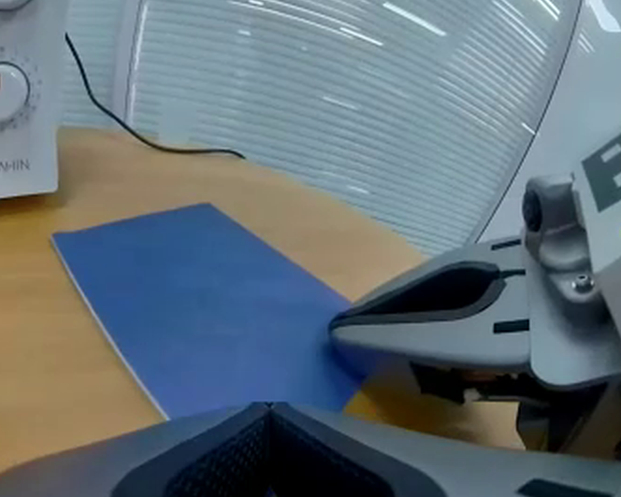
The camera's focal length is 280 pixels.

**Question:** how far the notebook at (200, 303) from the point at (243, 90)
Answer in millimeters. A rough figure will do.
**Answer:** 559 millimeters

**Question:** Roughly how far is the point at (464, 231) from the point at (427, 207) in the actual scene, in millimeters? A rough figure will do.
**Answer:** 181 millimeters

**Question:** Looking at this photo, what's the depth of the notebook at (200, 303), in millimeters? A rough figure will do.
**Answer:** 155 millimeters

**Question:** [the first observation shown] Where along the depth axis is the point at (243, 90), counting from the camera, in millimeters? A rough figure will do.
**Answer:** 561 millimeters

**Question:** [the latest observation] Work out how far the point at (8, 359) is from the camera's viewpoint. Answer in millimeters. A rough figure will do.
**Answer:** 78 millimeters

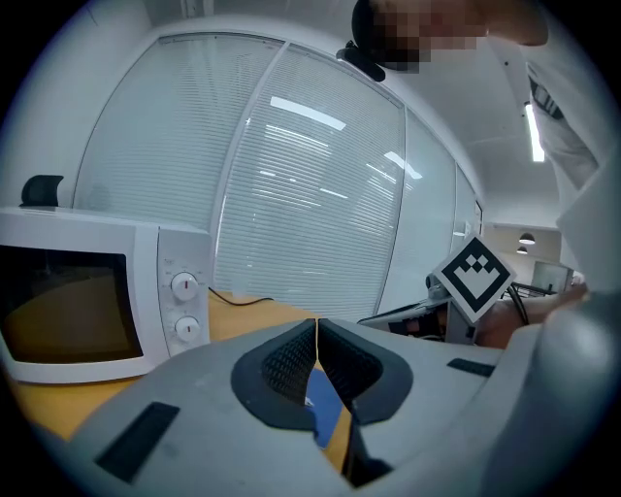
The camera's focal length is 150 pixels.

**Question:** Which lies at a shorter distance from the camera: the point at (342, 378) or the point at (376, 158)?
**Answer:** the point at (342, 378)

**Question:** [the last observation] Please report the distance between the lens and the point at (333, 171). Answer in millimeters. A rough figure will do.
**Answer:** 743 millimeters

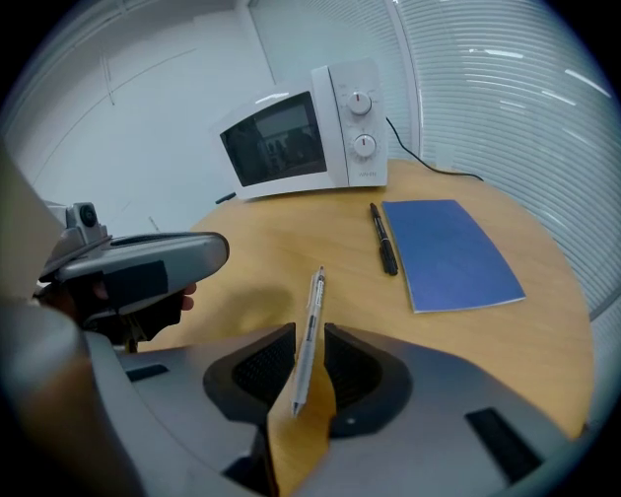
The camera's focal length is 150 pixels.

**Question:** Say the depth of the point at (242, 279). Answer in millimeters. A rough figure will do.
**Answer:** 198 millimeters

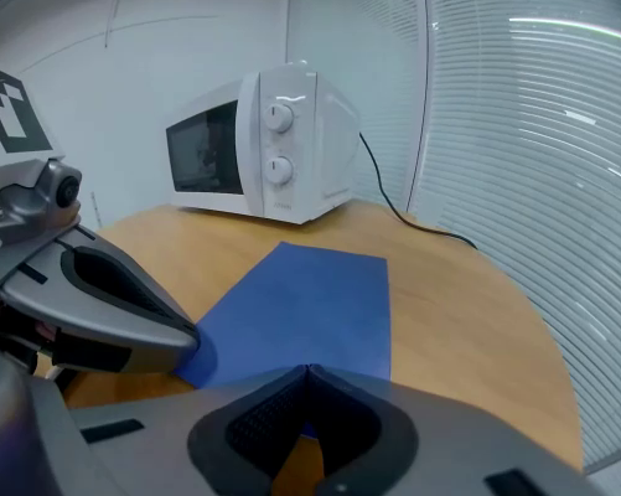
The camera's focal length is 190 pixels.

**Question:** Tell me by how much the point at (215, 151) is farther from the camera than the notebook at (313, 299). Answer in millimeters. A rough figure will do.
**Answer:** 157 millimeters

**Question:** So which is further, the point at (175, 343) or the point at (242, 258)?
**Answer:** the point at (242, 258)

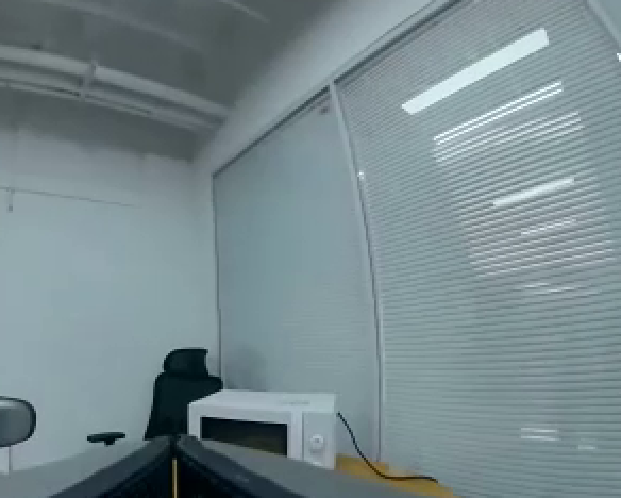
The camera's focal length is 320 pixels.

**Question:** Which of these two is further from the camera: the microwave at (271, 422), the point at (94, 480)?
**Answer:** the microwave at (271, 422)

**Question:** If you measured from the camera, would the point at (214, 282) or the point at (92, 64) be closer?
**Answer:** the point at (92, 64)

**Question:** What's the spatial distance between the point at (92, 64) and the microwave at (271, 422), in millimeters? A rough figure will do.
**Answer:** 1970 millimeters

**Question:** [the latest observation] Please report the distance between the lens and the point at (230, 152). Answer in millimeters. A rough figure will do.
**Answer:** 2076 millimeters

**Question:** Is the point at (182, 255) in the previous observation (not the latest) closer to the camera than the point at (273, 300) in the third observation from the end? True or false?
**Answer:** false

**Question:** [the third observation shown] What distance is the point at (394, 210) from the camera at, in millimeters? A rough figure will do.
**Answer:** 227 millimeters

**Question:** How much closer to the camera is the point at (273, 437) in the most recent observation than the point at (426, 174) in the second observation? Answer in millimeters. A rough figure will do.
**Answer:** 211 millimeters

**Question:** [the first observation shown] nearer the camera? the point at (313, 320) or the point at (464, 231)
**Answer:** the point at (313, 320)

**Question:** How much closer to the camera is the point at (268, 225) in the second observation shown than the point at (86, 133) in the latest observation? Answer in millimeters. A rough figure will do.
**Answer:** 1127 millimeters

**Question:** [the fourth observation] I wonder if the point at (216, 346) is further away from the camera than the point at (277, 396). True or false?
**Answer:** true

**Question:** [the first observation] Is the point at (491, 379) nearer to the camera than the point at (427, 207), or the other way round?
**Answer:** the point at (491, 379)

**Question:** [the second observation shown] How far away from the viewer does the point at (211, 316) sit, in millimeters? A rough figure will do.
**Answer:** 356 millimeters

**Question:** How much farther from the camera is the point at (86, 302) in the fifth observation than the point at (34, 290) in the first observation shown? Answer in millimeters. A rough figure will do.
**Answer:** 1422 millimeters

